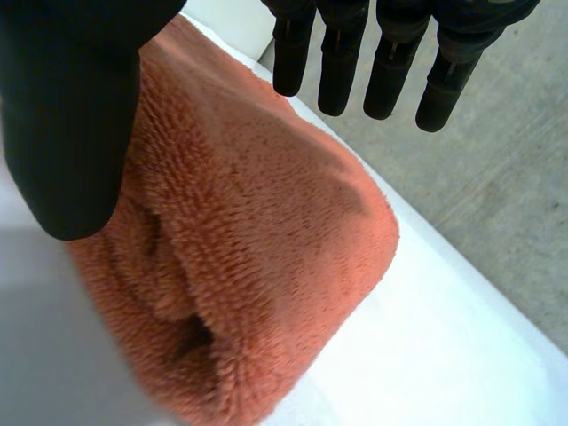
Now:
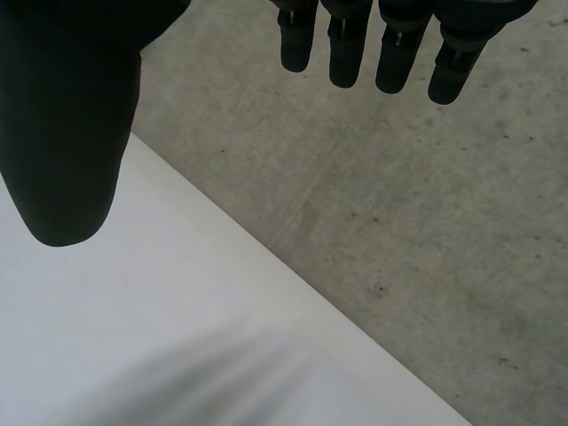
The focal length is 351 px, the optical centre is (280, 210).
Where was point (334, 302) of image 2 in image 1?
[510, 298]
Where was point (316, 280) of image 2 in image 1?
[490, 270]
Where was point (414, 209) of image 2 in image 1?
out of view
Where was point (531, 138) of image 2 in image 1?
out of view
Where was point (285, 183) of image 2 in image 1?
[466, 158]
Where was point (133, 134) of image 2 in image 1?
hidden
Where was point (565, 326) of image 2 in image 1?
out of view
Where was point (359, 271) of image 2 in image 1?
[552, 270]
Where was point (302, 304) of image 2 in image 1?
[492, 299]
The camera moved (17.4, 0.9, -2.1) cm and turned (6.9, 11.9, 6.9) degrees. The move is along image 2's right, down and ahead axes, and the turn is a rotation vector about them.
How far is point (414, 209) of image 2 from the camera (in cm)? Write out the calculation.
Same point in image 1: out of view, so can't triangulate
Depth ≈ 58.8 cm
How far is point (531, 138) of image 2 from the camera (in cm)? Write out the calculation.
Same point in image 1: out of view, so can't triangulate
Depth ≈ 52.8 cm
